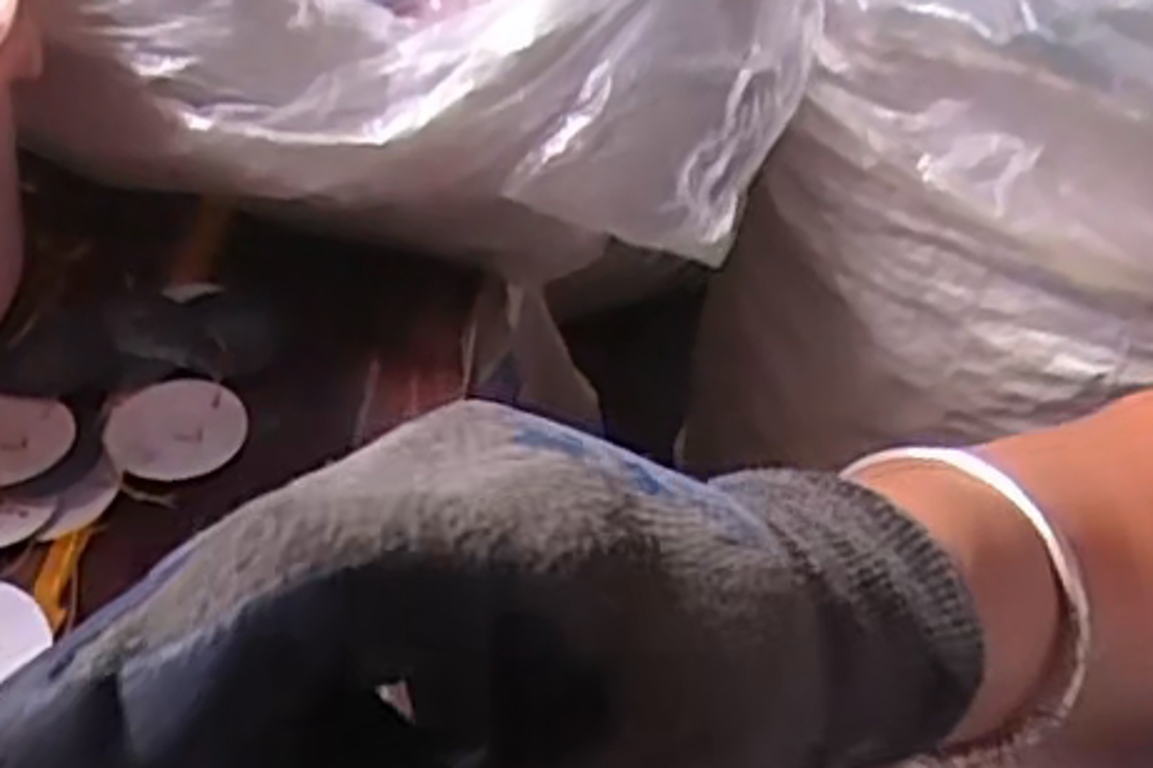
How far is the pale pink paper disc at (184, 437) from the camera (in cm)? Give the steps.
Edge pixels: (103, 430), (248, 430)
True size ≈ 5.6 cm
Size in the image = 248 - 103 = 145 px
Focal length ≈ 1390 px
Depth = focal length * true size / size in the image = 1390 * 5.6 / 145 = 53.7 cm
